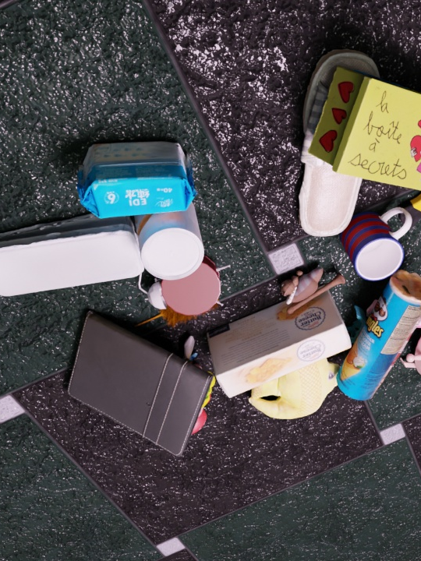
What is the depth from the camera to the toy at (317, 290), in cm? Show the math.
Opposite edges: (286, 309), (343, 276)
Actual size across the view ≈ 10.1 cm
Size in pixels = √((343 - 286)² + (309 - 276)²) = 66 px
Focal length ≈ 720 px
Distance = focal length · actual size / size in pixels = 720 · 10.1 / 66 = 110.2 cm
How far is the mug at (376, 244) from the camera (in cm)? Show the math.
Opposite edges: (373, 212), (373, 281)
Actual size across the view ≈ 10.1 cm
Size in pixels = 281 - 212 = 69 px
Distance = focal length · actual size / size in pixels = 720 · 10.1 / 69 = 105.4 cm
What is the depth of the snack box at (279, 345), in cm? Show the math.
Opposite edges: (213, 367), (340, 315)
Actual size across the view ≈ 21.3 cm
Size in pixels = √((340 - 213)² + (367 - 315)²) = 137 px
Distance = focal length · actual size / size in pixels = 720 · 21.3 / 137 = 111.9 cm
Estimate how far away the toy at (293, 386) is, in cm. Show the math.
Opposite edges: (250, 403), (339, 366)
Actual size across the view ≈ 16.1 cm
Size in pixels = √((339 - 250)² + (403 - 366)²) = 96 px
Distance = focal length · actual size / size in pixels = 720 · 16.1 / 96 = 120.8 cm
